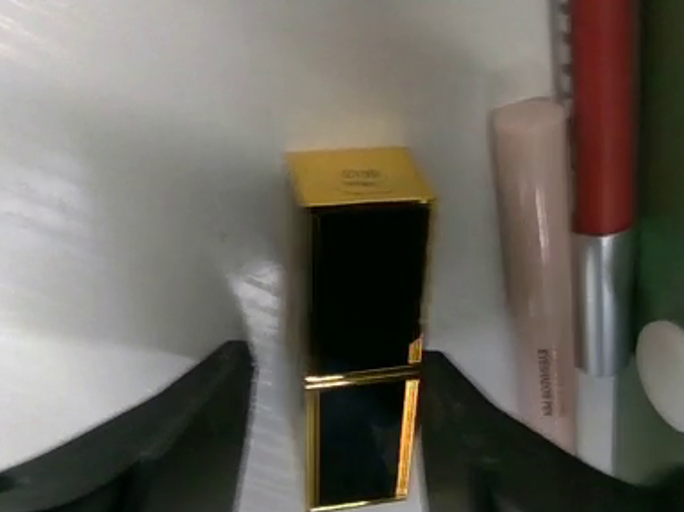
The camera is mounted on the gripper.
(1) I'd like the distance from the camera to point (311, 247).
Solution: 11.6 cm
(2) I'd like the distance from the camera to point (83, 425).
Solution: 15.1 cm
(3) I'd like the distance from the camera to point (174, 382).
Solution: 11.7 cm
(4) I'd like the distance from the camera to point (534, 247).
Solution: 14.2 cm
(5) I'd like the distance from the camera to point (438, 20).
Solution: 12.2 cm
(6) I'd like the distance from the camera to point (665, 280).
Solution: 13.4 cm
